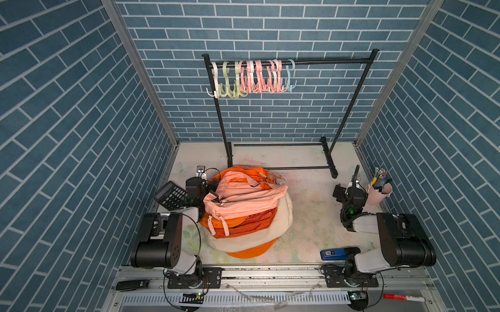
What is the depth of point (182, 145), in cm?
122.7
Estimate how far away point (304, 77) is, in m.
0.946
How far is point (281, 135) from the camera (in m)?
1.231
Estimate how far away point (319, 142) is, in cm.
125.2
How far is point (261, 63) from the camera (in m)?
0.690
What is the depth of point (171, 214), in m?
0.492
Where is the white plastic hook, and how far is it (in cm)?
(216, 94), 72.4 cm
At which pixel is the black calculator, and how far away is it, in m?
(172, 196), 0.956 m
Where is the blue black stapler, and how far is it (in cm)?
(345, 252), 77.5 cm
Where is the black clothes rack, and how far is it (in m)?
(228, 145), 1.221 m
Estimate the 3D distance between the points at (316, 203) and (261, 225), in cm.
37.2
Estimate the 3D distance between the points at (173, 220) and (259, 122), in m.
0.803
